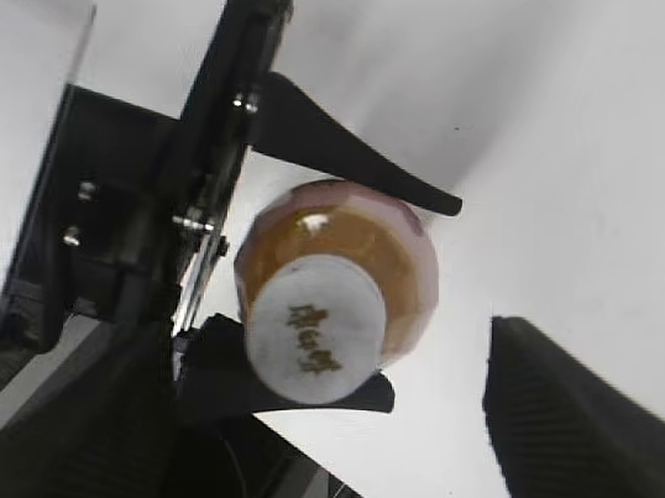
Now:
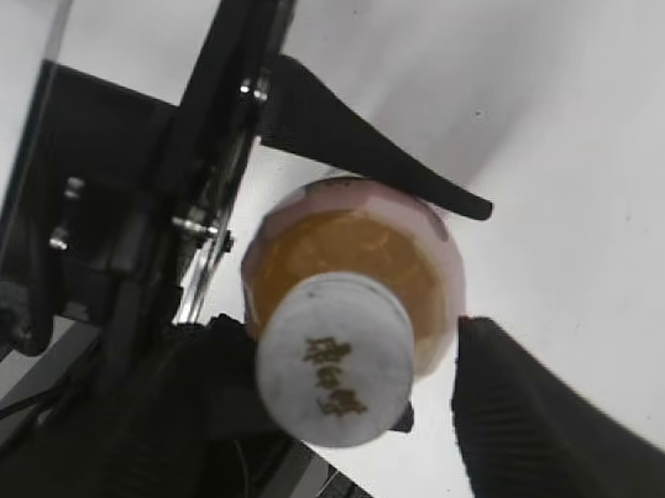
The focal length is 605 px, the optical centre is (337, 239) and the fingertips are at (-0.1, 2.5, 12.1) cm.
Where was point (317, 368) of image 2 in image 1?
[298, 332]
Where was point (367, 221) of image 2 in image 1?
[348, 215]
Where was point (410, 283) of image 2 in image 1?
[385, 267]
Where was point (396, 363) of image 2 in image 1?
[366, 326]
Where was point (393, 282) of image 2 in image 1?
[369, 265]
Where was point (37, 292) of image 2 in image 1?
[50, 288]
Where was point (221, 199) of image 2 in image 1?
[217, 204]
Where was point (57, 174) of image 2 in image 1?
[71, 180]
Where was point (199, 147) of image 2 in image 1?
[197, 156]
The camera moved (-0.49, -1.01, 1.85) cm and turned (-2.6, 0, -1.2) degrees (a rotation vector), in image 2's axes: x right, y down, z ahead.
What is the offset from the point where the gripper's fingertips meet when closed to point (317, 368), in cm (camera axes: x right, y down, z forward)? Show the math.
Same point in image 1: (298, 332)
Lens distortion: small
Without the rotation = (298, 332) rotated by (2.6, 0, 1.2) degrees = (297, 303)
Shift in y = 303 - 368 = -65 px
Pixels from centre = 303 - 239 = 64 px
Depth = (focal length × move down - pixels from centre × move ahead) / shift = (605 × (-1.01) - 64 × 1.85) / (-65) = (-611.05 - 118.4) / (-65) = -729.45 / (-65) = 11.2 cm
Right of the camera = (x - centre x) × depth / focal length = (317 - 337) × 11.2 / 605 = -0.4 cm
Down from the camera = (y - centre y) × depth / focal length = (368 - 239) × 11.2 / 605 = 2.4 cm
From the fingertips = (right, down, depth) - fingertips = (-0.4, 2.4, 11.2) - (-0.1, 2.5, 12.1) = (-0.3, -0.1, -0.9) cm
Between the fingers? yes
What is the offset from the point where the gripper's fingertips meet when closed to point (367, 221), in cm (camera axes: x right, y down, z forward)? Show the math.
Same point in image 1: (348, 215)
Lens distortion: small
Without the rotation = (348, 215) rotated by (2.6, 0, 1.2) degrees = (349, 188)
Shift in y = 188 - 221 = -33 px
Pixels from centre = 188 - 239 = -51 px
Depth = (focal length × move down - pixels from centre × move ahead) / shift = (605 × (-1.01) - (-51) × 1.85) / (-33) = (-611.05 - (-94.35)) / (-33) = -516.7 / (-33) = 15.7 cm
Right of the camera = (x - centre x) × depth / focal length = (367 - 337) × 15.7 / 605 = 0.8 cm
Down from the camera = (y - centre y) × depth / focal length = (221 - 239) × 15.7 / 605 = -0.5 cm
From the fingertips = (right, down, depth) - fingertips = (0.8, -0.5, 15.7) - (-0.1, 2.5, 12.1) = (0.9, -3.0, 3.6) cm
Between the fingers? no
